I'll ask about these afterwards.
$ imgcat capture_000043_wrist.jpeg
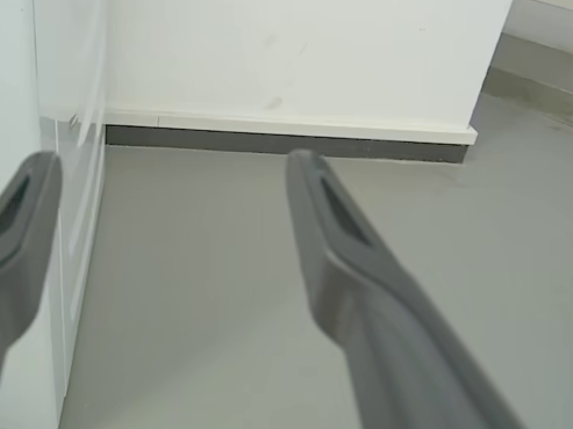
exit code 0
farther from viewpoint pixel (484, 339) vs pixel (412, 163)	pixel (412, 163)
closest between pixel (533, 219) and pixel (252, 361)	pixel (252, 361)
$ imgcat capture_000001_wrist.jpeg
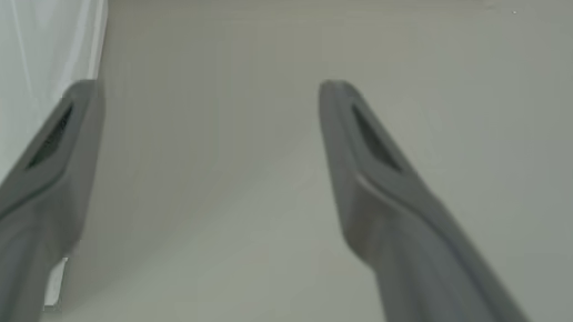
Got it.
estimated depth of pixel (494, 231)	0.66 meters
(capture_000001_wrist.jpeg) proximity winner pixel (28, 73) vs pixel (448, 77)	pixel (28, 73)
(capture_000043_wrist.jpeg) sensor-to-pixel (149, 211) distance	0.92 meters
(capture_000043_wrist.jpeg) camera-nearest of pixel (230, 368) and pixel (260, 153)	pixel (230, 368)
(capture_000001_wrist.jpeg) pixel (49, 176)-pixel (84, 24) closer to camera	pixel (49, 176)
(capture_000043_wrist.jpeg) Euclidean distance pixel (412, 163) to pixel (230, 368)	0.62 meters
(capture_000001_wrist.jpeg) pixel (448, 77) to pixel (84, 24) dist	0.52 meters
